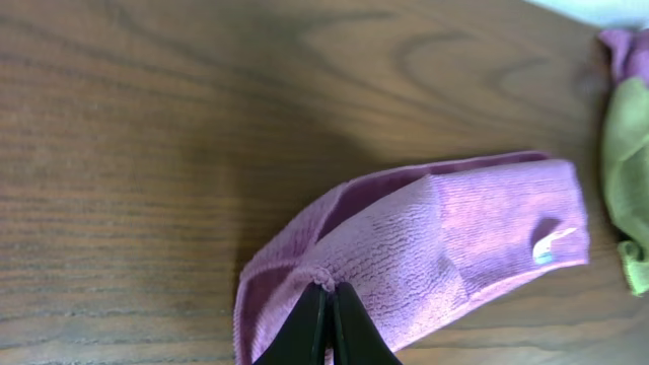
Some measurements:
<question>Left/right offset of the lime-green cloth at <625, 150> with respect to the end effector? No need to be exact. Use a full sentence.</question>
<answer>The left/right displacement of the lime-green cloth at <625, 150> relative to the tool tip is 325mm right.</answer>
<question>Tell me how much farther the gripper must advance to line up with the lilac cloth at <422, 232>. No need to be exact. Use a full sentence.</question>
<answer>The along-axis distance from the fingertips to the lilac cloth at <422, 232> works out to 75mm.</answer>
<question>Side offset from my fingertips to the lilac cloth at <422, 232>? No need to be exact. Use a full sentence.</question>
<answer>In the left-right direction, the lilac cloth at <422, 232> is displaced from the claw by 51mm right.</answer>
<question>How far into the scene is the lime-green cloth at <625, 150>, counting from the camera? No need to be exact. Use a full sentence.</question>
<answer>By my estimate, the lime-green cloth at <625, 150> is 355mm from the camera.</answer>
